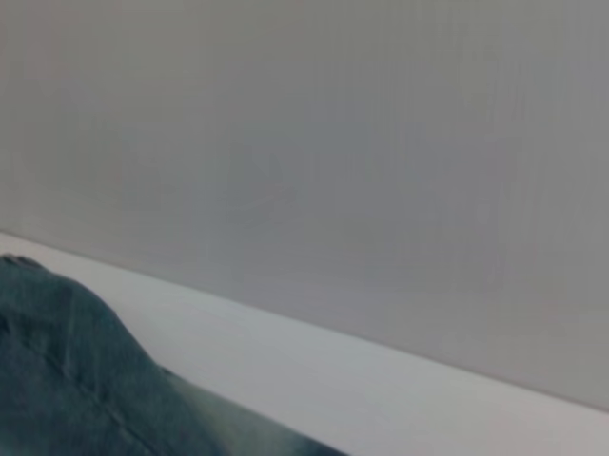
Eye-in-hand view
**is the camera less than 20 cm away from the surface at [311, 394]**
No.

**How far does the camera sit from the surface at [249, 267]? (Unit: centimetres)**
I'd say 46.3 cm.

**Give me the range from the camera to the surface at [557, 86]. (Unit: centimetres)**
About 31.9 cm.

**Which is closer to where the photo was taken from, the surface at [353, 429] or the surface at [458, 356]?**
the surface at [353, 429]

